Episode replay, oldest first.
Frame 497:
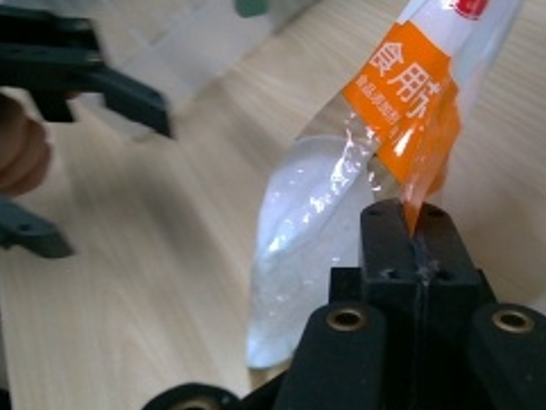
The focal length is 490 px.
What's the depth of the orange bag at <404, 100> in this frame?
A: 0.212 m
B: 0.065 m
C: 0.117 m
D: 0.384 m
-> C: 0.117 m
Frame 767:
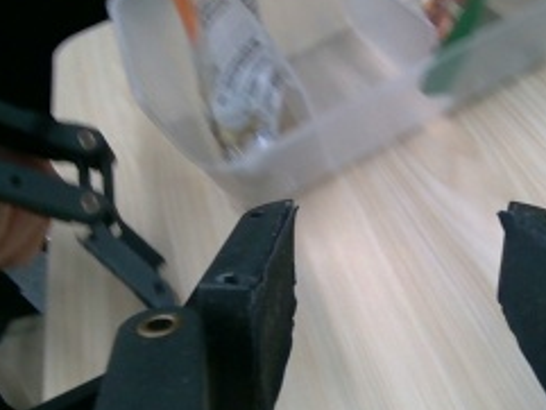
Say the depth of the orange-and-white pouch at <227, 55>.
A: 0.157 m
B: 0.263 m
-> B: 0.263 m
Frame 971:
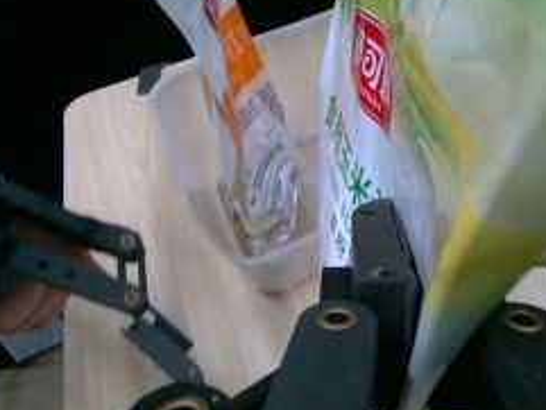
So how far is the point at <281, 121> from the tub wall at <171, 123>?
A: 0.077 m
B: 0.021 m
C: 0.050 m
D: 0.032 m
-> A: 0.077 m
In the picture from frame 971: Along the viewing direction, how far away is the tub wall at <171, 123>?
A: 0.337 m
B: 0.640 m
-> A: 0.337 m
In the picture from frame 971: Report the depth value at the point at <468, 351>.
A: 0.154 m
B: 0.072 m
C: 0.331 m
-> B: 0.072 m
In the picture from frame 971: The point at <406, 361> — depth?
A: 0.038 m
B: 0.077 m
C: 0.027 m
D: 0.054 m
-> B: 0.077 m
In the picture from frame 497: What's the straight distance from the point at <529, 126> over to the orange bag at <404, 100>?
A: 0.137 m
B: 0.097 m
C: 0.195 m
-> A: 0.137 m
